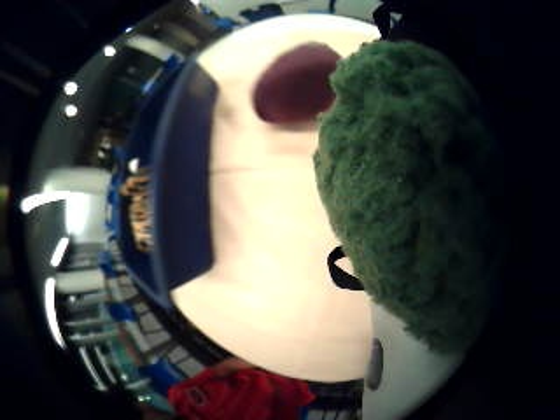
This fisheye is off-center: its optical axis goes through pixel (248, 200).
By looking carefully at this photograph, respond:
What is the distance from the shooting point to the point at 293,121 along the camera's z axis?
13.5 centimetres

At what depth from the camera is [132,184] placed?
0.601ft

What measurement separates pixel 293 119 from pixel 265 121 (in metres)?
0.033

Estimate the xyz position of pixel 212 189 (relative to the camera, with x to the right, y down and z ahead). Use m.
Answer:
(-0.057, -0.018, 0.210)

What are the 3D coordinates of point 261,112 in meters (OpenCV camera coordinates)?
(0.015, -0.102, 0.139)

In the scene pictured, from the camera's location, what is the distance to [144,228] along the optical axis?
0.655 ft

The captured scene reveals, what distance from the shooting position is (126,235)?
225mm

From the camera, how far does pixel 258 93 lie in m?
0.127

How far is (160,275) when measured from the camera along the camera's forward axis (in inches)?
4.32

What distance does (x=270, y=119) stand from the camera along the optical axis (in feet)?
0.463

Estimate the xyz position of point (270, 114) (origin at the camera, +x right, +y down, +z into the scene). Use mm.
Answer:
(24, -98, 136)

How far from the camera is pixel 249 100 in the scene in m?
0.195

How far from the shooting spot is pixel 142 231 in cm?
20.1
